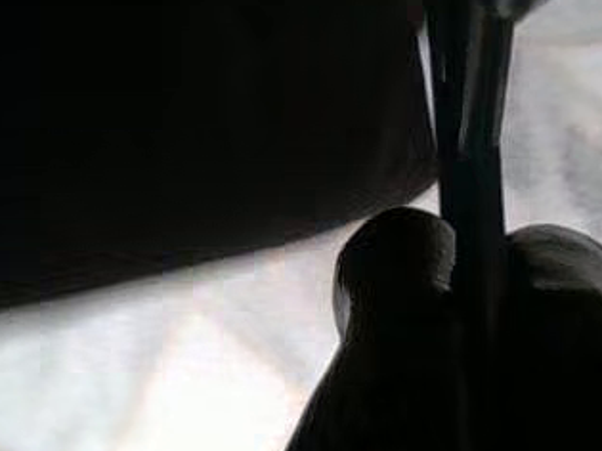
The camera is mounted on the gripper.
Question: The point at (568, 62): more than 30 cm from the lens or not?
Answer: Yes

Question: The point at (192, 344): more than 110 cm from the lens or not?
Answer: No

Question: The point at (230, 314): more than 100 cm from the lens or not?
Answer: No

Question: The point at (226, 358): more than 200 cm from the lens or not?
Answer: No

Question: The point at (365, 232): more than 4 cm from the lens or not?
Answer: Yes

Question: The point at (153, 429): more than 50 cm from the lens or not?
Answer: Yes

